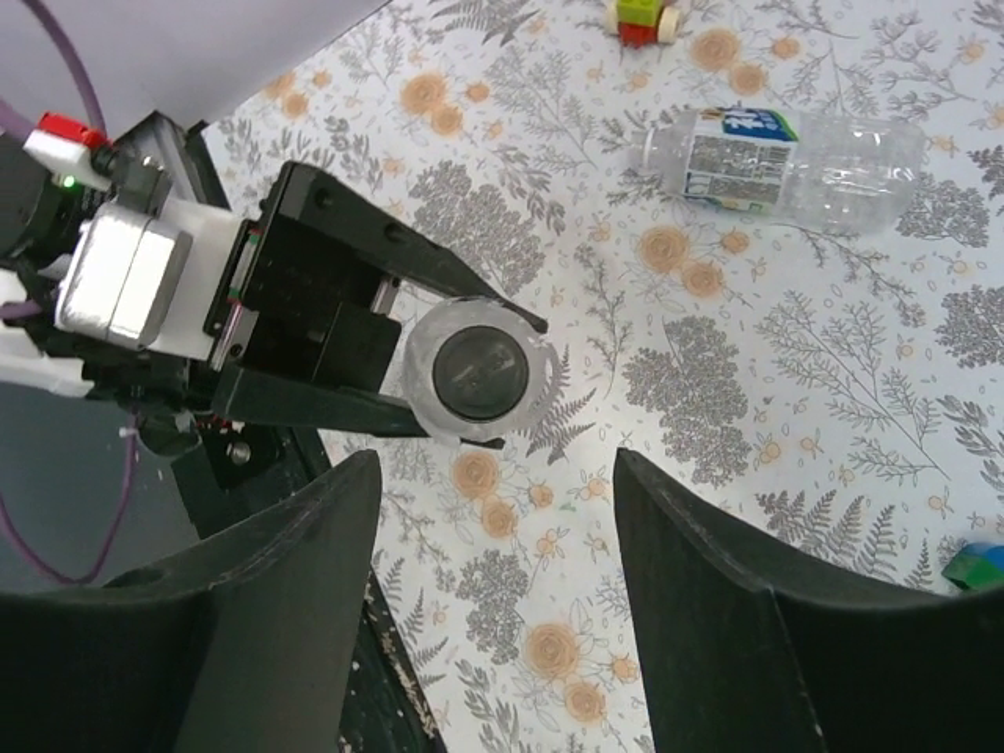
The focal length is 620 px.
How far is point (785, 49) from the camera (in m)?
0.504
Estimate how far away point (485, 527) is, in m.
0.495
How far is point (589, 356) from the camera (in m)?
0.499
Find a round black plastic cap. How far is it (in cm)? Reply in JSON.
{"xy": [479, 367], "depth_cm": 18.7}
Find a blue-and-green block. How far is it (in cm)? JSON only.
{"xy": [974, 568], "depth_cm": 37.9}
